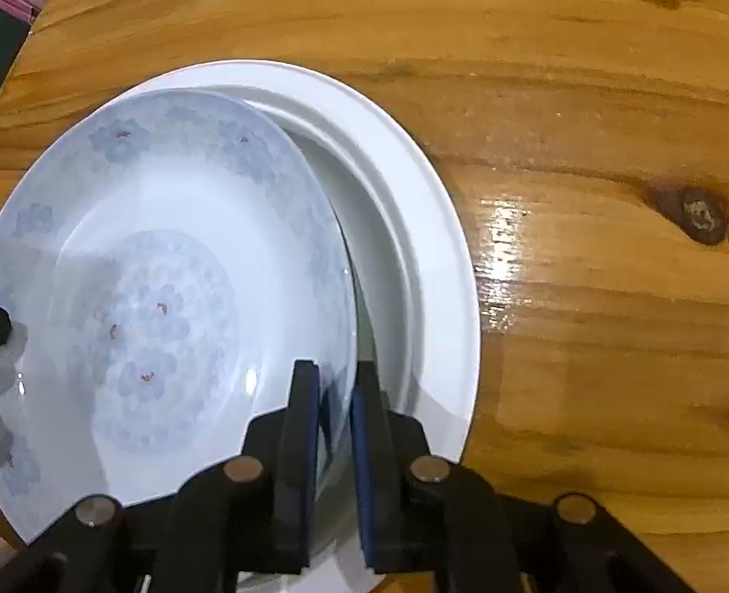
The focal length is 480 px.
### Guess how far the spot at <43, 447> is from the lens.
15.4 centimeters.

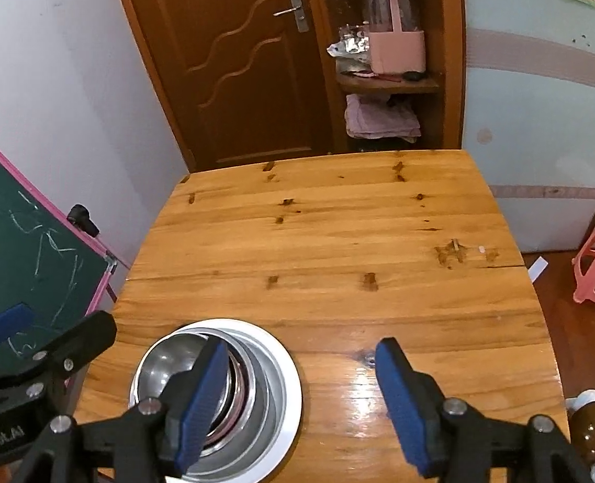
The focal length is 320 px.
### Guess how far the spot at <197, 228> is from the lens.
58.3 centimeters.

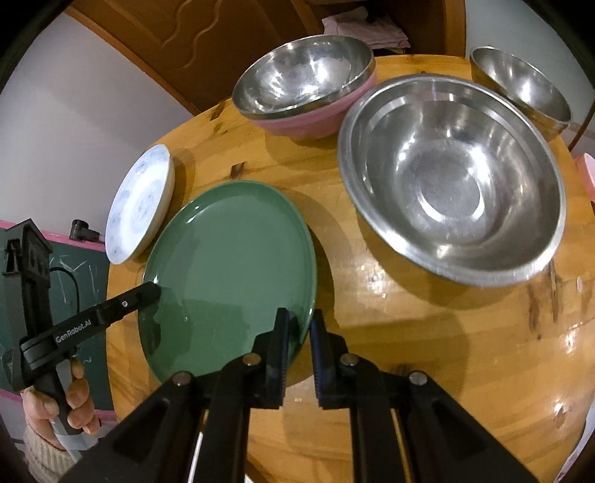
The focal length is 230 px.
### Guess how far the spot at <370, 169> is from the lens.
12.3 centimeters.

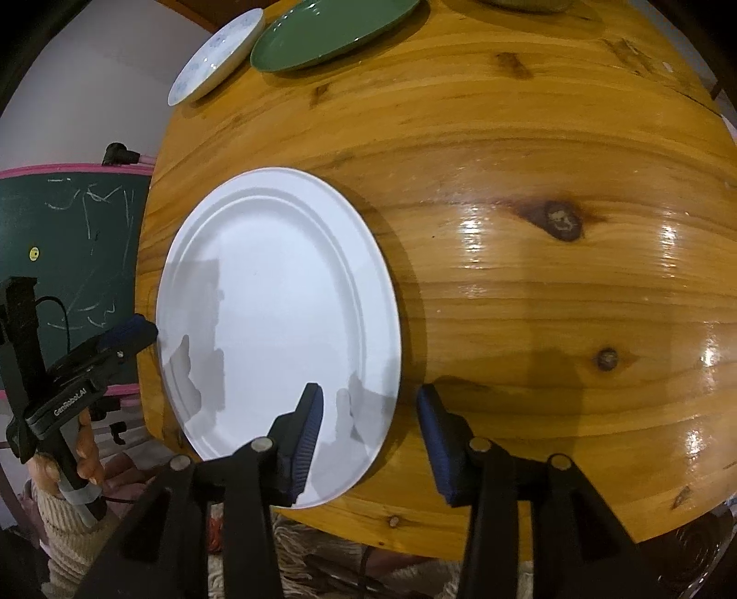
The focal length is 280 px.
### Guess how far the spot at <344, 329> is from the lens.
14.5 centimeters.

